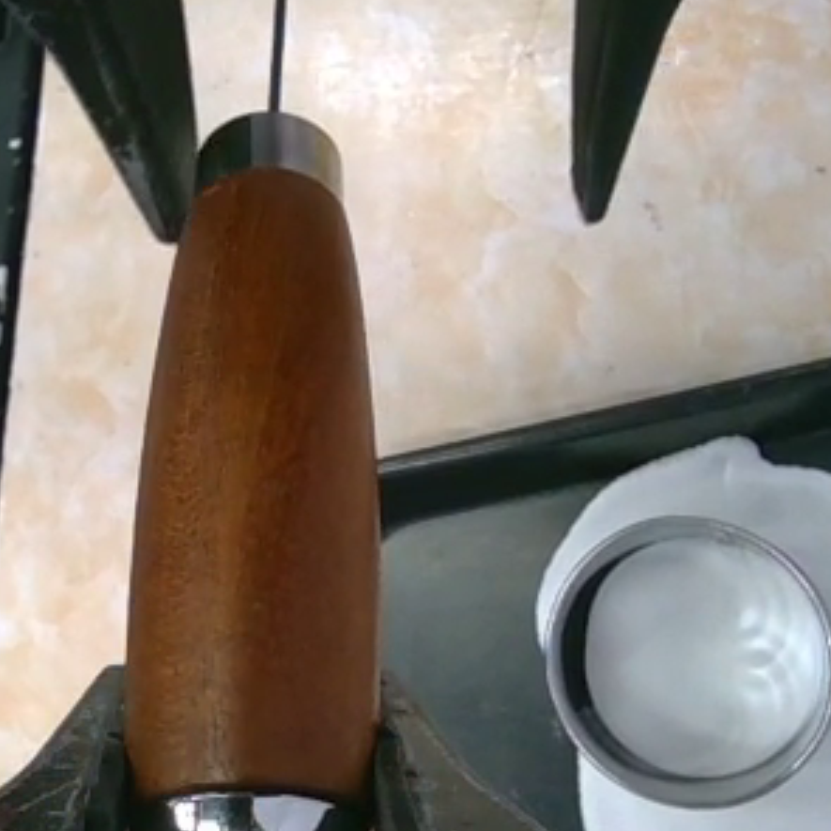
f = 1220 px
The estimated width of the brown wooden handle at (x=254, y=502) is 24 mm.
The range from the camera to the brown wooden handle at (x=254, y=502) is 116 mm.
